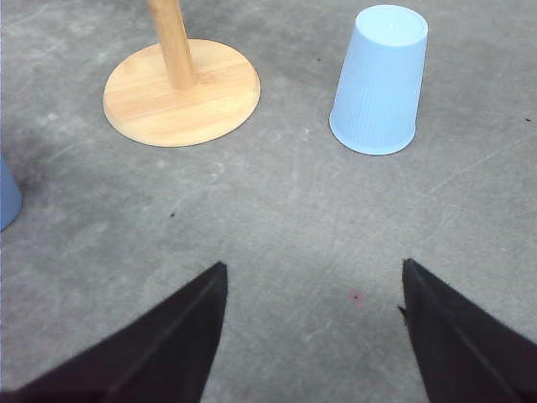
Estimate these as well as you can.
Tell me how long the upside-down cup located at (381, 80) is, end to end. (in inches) 5.0 in
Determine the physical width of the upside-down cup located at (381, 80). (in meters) 0.068 m
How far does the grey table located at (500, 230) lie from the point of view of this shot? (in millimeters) 351 mm
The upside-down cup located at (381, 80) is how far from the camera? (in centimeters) 34.4 cm
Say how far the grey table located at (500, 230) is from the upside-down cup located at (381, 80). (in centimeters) 15.4 cm
